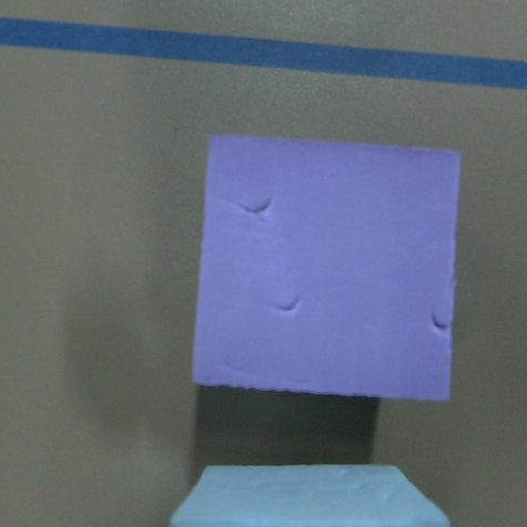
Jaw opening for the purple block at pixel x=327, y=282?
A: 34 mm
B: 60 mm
B: 60 mm
